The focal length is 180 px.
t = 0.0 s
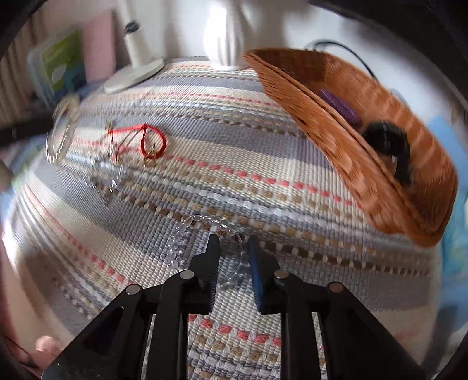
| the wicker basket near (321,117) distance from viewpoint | 5 inches |
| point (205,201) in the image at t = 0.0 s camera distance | 6 inches |
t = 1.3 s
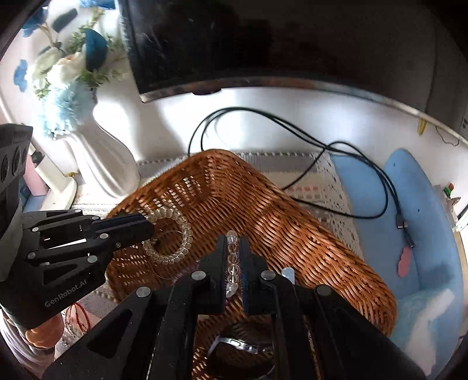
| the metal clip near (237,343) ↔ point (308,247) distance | 4 inches |
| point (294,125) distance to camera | 10 inches |
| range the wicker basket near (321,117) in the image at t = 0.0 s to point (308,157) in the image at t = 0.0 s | 2 inches |
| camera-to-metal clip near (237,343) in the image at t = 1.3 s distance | 4 inches |
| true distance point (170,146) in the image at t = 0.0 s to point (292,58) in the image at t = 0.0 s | 9 inches |
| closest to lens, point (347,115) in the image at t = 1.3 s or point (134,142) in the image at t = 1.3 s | point (347,115) in the image at t = 1.3 s |
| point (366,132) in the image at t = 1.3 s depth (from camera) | 10 inches |
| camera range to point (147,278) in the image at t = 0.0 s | 5 inches |
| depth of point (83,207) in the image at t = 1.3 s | 11 inches |
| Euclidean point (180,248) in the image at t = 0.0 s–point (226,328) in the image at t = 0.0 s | 3 inches |
